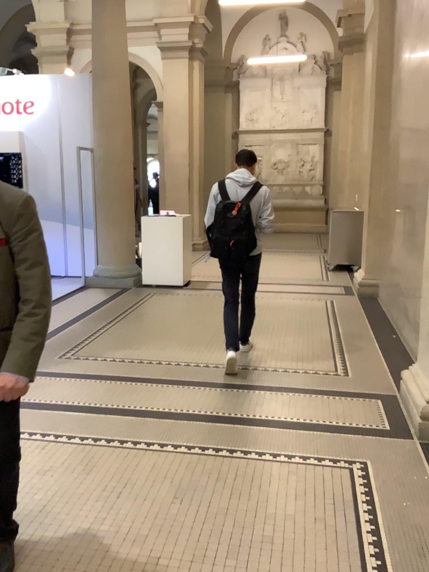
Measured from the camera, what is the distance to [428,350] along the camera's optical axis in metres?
3.56

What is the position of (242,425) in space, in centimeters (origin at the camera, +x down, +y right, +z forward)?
(87, 18, 356)

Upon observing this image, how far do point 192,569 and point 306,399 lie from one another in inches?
75.1

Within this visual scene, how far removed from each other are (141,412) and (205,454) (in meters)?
0.73

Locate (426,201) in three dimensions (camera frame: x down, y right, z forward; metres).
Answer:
(-0.54, 1.35, 3.63)

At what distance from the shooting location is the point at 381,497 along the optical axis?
275cm

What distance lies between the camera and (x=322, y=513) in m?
2.63

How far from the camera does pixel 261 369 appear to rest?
179 inches

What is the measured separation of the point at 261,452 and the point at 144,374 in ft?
4.89

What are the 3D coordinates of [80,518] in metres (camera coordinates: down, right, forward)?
(1.04, -0.60, 2.56)

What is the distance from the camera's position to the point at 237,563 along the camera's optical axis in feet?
7.46

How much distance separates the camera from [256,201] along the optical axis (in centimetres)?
448

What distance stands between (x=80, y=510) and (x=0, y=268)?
1.30 metres

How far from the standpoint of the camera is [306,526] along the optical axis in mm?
2527

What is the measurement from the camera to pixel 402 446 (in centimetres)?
327

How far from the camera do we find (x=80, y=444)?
10.8ft
